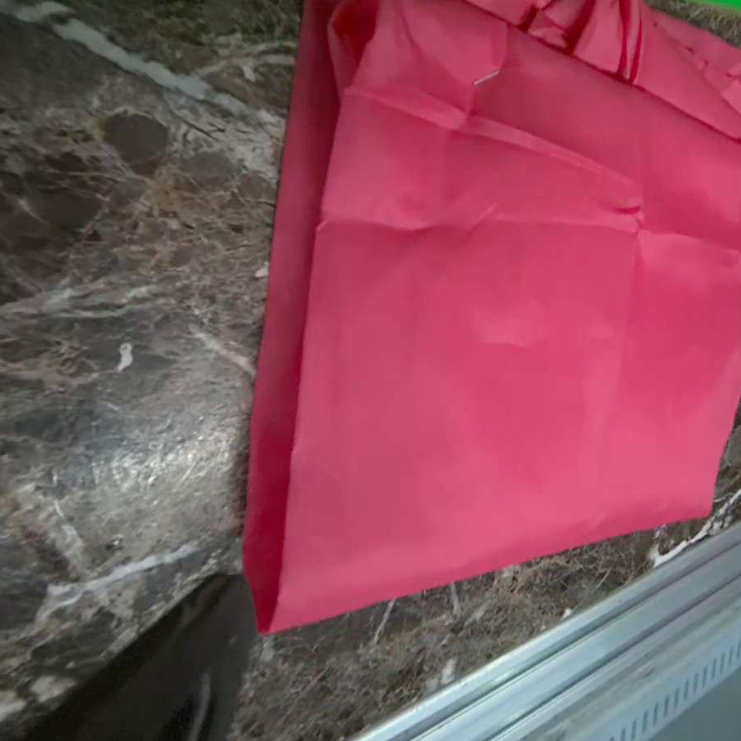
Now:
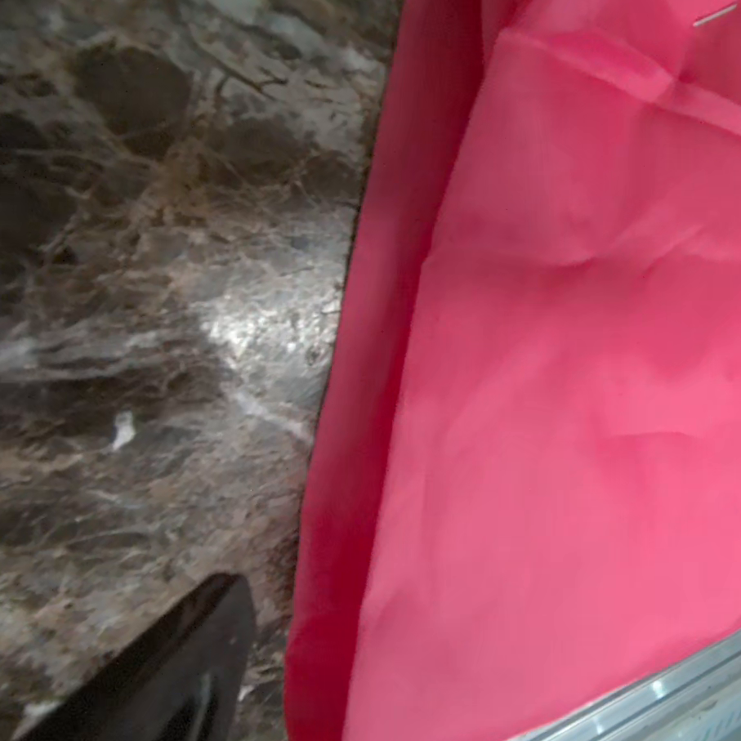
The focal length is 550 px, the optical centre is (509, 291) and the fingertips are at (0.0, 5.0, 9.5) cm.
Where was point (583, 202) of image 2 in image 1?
[417, 190]
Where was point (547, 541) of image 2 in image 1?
[429, 432]
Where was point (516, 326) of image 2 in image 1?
[381, 271]
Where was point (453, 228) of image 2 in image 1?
[331, 208]
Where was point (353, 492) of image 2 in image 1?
[283, 409]
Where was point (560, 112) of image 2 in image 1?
[390, 135]
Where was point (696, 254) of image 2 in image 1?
[501, 220]
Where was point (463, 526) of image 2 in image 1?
[363, 414]
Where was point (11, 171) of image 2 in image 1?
[66, 185]
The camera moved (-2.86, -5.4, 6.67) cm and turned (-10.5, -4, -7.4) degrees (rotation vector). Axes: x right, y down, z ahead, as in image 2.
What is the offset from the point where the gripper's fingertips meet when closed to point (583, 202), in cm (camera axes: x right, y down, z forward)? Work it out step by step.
Same point in image 1: (417, 190)
Lens distortion: small
Corrected for the turn = (417, 190) rotated by (10.5, 4, 7.4) degrees = (473, 73)
Parallax in y = 73 − 202 = -129 px
Pixels from centre = 73 − 291 = -218 px
Depth = (focal length × move down − pixels from centre × move ahead) ÷ parallax = (550 × (-5.4) − (-218) × 6.67) ÷ (-129) = (-2970 − (-1454.06)) ÷ (-129) = -1515.94 ÷ (-129) = 11.8 cm
Right of the camera = (x − centre x) × depth ÷ focal length = (583 − 509) × 11.8 ÷ 550 = 1.6 cm
Down from the camera = (y − centre y) × depth ÷ focal length = (202 − 291) × 11.8 ÷ 550 = -1.9 cm
Offset = (right, down, depth) − fingertips = (1.6, -1.9, 11.8) − (0.0, 5.0, 9.5) = (1.6, -6.9, 2.3) cm
Is that point where the fingertips would close? no
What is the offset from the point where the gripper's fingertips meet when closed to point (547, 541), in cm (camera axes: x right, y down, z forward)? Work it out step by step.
Same point in image 1: (429, 432)
Lens distortion: small
Corrected for the turn = (429, 432) rotated by (10.5, 4, 7.4) degrees = (459, 319)
Parallax in y = 319 − 541 = -222 px
Pixels from centre = 319 − 291 = 28 px
Depth = (focal length × move down − pixels from centre × move ahead) ÷ parallax = (550 × (-5.4) − 28 × 6.67) ÷ (-222) = (-2970 − 186.76) ÷ (-222) = -3156.76 ÷ (-222) = 14.2 cm
Right of the camera ≈ 1.0 cm
Down from the camera ≈ 6.0 cm
Offset = (right, down, depth) − fingertips = (1.0, 6.0, 14.2) − (0.0, 5.0, 9.5) = (1.0, 1.0, 4.7) cm
Is that point where the fingertips would close? no
